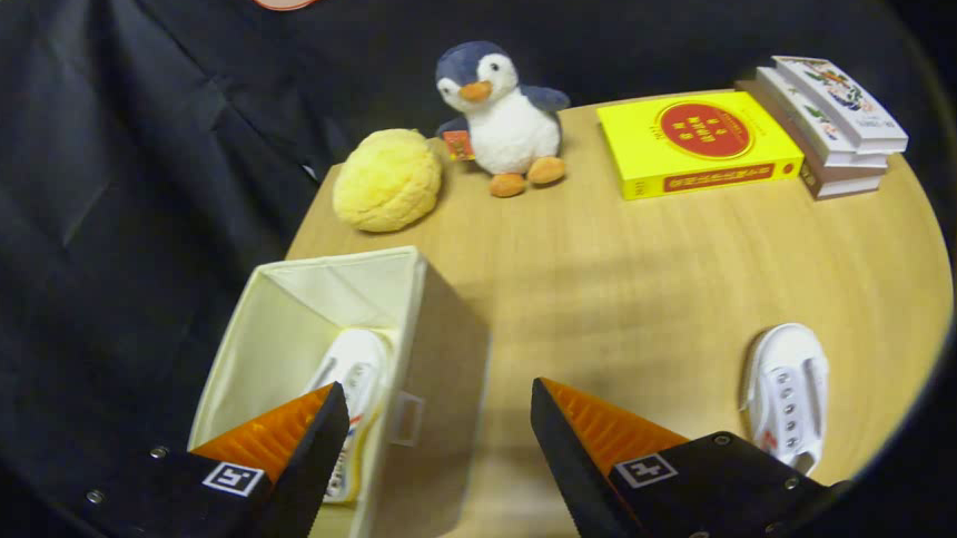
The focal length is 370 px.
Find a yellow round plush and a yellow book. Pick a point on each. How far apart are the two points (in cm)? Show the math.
Yellow round plush: at (386, 179), depth ~ 45.5 cm
Yellow book: at (694, 142), depth ~ 35.4 cm
Offset across the image ~ 38.7 cm
Depth offset = 45.5 - 35.4 = 10.1 cm
Distance = sqrt(offset across the image**2 + depth offset**2) = sqrt(38.7**2 + 10.1**2) = 40.0 cm
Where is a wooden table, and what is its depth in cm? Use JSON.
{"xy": [655, 271], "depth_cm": 32.5}
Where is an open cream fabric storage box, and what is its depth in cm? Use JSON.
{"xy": [288, 315], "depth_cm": 33.9}
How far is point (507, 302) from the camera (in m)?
0.38
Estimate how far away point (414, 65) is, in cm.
64.1
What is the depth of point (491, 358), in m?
0.35
